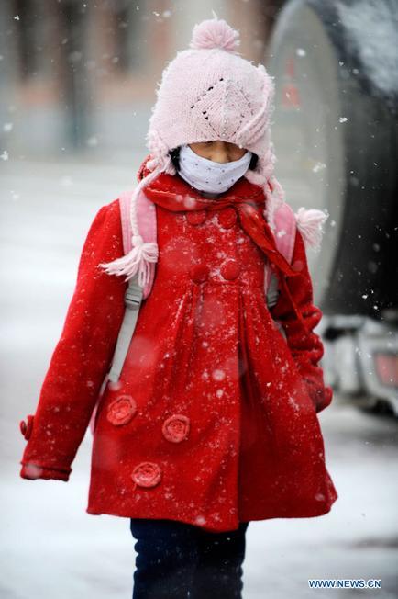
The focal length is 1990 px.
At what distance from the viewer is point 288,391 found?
4.99m

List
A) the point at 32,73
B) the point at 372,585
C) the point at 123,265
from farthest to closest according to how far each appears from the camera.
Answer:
1. the point at 32,73
2. the point at 372,585
3. the point at 123,265

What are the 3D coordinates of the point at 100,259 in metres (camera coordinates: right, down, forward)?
(-0.24, -0.10, 4.89)

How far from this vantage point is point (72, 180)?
27.2 ft

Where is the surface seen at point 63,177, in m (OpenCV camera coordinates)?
(-0.56, -0.50, 8.27)

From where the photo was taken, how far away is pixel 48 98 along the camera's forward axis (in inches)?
312

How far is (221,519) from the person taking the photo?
4.80m

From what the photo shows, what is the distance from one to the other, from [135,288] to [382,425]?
3.52 metres

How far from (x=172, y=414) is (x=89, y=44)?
10.3ft

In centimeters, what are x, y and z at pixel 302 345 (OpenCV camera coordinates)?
(27, 12, 522)

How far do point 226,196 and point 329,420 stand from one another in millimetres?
3333

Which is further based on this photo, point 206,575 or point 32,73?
point 32,73

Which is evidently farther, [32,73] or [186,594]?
[32,73]

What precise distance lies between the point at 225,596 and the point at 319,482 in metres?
0.50

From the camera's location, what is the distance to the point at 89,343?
488 centimetres

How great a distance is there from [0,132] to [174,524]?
138 inches

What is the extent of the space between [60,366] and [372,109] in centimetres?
292

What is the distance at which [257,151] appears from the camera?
498 cm

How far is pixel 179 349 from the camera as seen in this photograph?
4.89 metres

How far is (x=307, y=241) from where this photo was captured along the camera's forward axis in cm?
530

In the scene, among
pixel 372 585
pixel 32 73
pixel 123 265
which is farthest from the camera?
pixel 32 73

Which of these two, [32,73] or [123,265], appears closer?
[123,265]

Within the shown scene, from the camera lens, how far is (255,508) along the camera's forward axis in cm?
503
